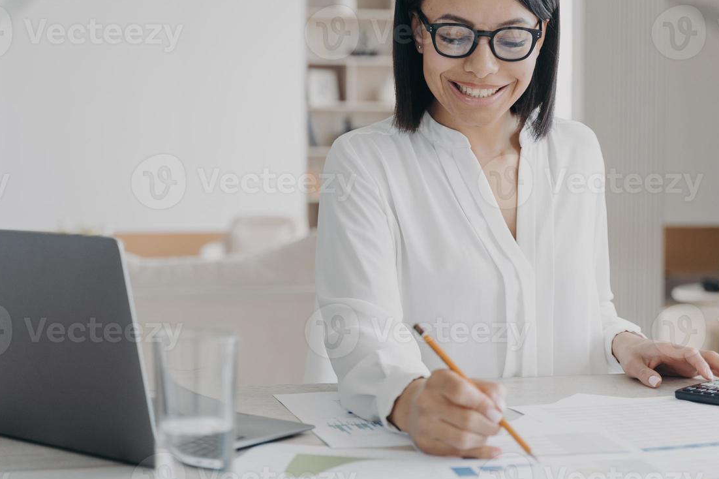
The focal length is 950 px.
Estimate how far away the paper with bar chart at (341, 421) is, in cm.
115.2
